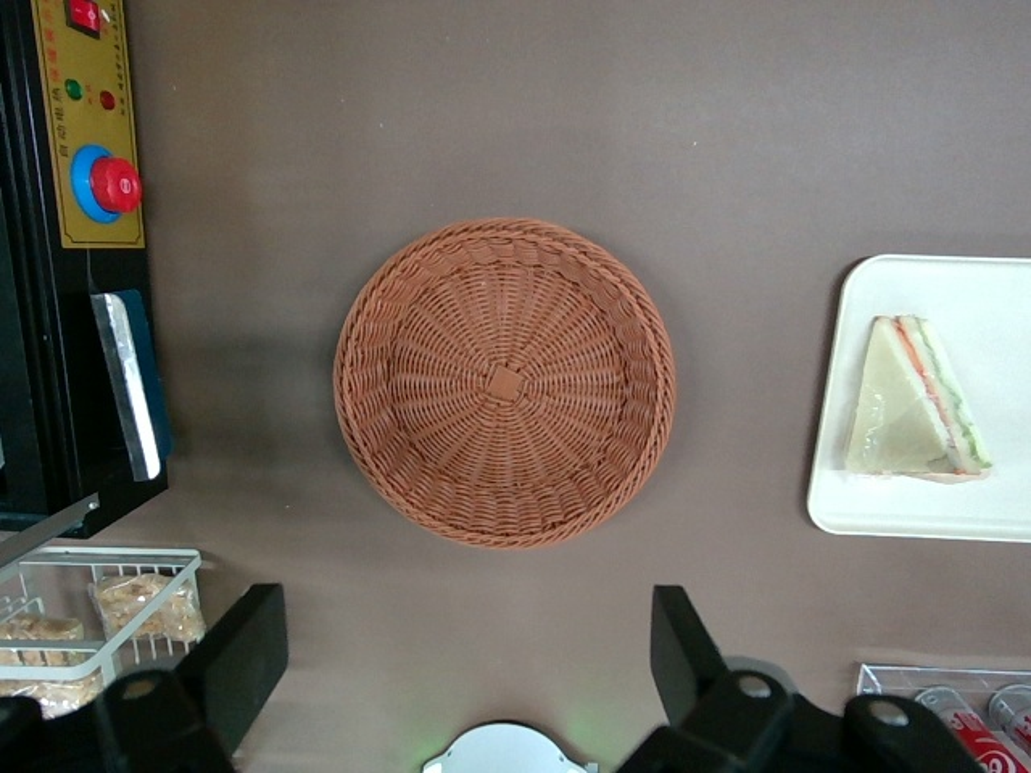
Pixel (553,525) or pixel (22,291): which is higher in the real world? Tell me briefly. It's pixel (22,291).
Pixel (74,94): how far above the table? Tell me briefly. It's 80 mm up.
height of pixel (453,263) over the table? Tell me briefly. Its height is 23 mm.
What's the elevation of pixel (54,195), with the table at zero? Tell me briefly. It's 115 mm up.
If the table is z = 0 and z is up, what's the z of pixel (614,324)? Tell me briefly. It's 16 mm up.
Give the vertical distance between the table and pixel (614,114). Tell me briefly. It's 0 mm up.
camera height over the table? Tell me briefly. It's 567 mm up.
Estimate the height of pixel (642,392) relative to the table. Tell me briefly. It's 33 mm up.
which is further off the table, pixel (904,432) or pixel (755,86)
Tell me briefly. It's pixel (904,432).
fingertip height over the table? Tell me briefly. I'd estimate 424 mm.
